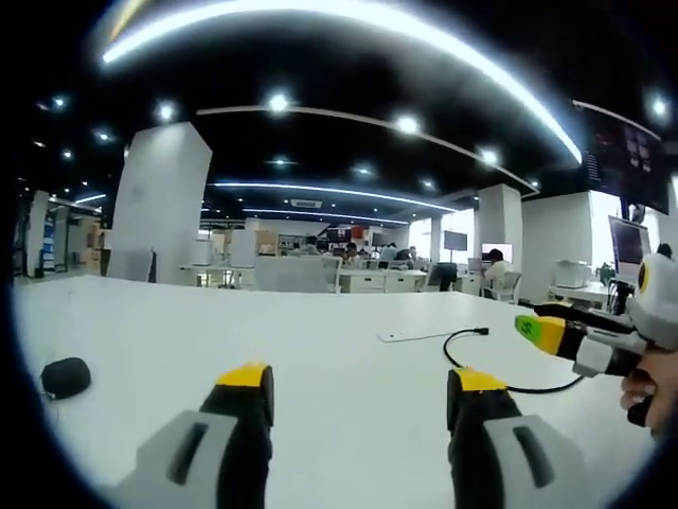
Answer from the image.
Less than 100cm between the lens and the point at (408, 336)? Yes.
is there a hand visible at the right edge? Yes, partly in view holding a device.
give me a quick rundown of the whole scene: Wide fisheye view across a white tabletop in a large open office with a dark ceiling and bright strip lights. Two yellow-tipped gripper fingers are at the bottom, with a small rounded black object on the left and a black cable and a thin pale strip toward the right. A hand holds a yellow, black and white device at the right edge, and people sit at desks in the background.
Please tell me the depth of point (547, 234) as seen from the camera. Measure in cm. About 374cm.
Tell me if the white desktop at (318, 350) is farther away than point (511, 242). No.
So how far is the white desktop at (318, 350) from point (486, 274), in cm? About 331cm.
